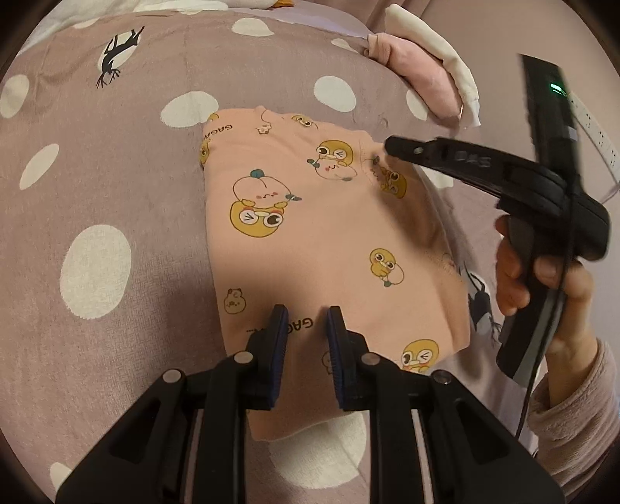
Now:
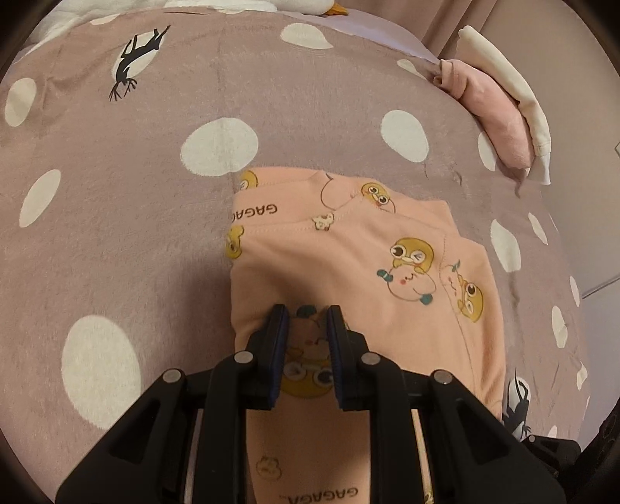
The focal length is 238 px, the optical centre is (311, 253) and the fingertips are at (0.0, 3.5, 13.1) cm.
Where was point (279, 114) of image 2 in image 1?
[234, 86]
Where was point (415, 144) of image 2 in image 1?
[344, 99]
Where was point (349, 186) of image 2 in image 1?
[281, 117]
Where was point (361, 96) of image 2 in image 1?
[298, 69]
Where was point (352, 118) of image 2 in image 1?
[291, 85]
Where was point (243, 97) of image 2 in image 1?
[206, 75]
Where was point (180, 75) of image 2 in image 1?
[155, 63]
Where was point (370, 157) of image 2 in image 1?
[305, 110]
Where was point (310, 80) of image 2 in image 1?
[257, 60]
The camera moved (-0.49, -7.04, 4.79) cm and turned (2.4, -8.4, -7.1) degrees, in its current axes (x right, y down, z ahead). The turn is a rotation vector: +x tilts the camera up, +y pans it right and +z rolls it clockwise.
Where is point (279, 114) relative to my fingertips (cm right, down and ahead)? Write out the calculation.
Same point in image 1: (234, 86)
Lens distortion: too large to triangulate
Estimated depth: about 19.4 cm
Right of the camera: about -3.0 cm
Down from the camera: about -12.9 cm
From the fingertips = (right, down, depth) - fingertips = (-3.0, -12.9, 19.4) - (0.0, 3.5, 13.1) = (-3.0, -16.4, 6.3) cm
If I closed now, would that point be between the fingertips? no
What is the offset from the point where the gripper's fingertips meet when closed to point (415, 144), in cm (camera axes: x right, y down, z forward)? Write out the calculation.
Same point in image 1: (344, 99)
Lens distortion: too large to triangulate
Estimated depth: about 23.6 cm
Right of the camera: about 12.1 cm
Down from the camera: about -12.6 cm
From the fingertips = (right, down, depth) - fingertips = (12.1, -12.6, 23.6) - (0.0, 3.5, 13.1) = (12.1, -16.1, 10.5) cm
If I closed now, would that point be between the fingertips? no
